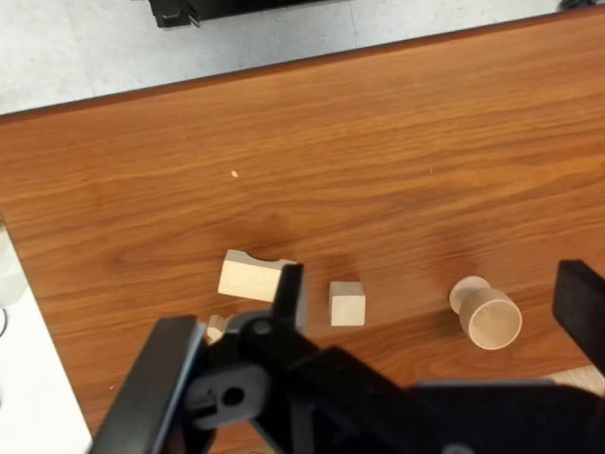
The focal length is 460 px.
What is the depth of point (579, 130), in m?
0.407
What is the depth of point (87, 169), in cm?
37.1
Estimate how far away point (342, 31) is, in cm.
120.0
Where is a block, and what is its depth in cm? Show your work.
Location: (346, 295)
Edge pixels: (347, 282), (347, 325)
Size in pixels = 325 − 282 = 43 px
Actual size ≈ 3.8 cm
Depth = focal length × actual size / size in pixels = 460 × 3.8 / 43 = 40.7 cm
